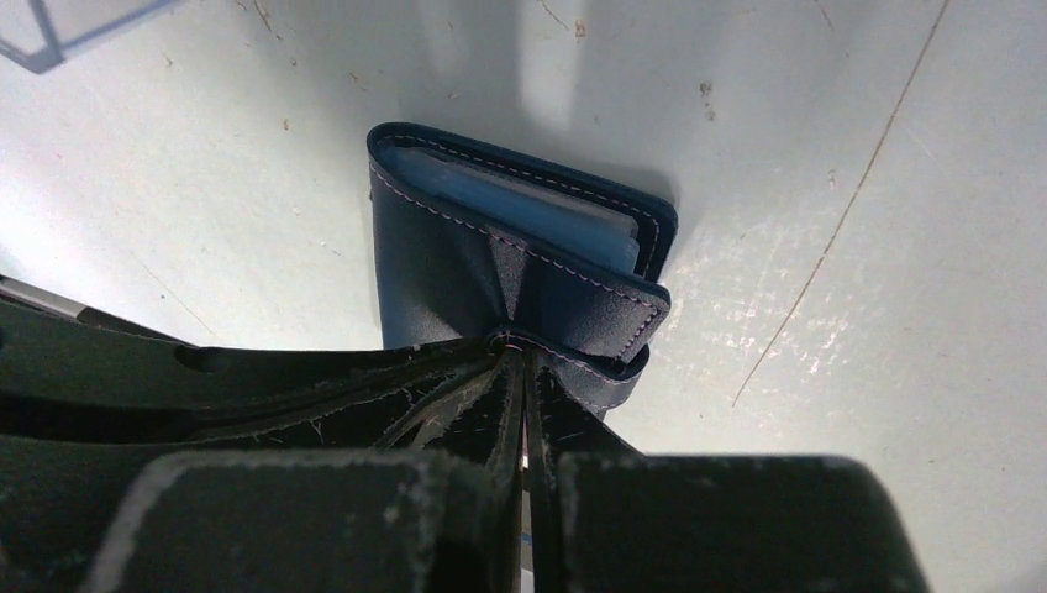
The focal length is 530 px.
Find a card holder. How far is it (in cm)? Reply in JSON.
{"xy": [521, 243], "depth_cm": 11.9}
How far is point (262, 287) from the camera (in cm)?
20.7
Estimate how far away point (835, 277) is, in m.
0.110
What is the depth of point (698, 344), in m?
0.140
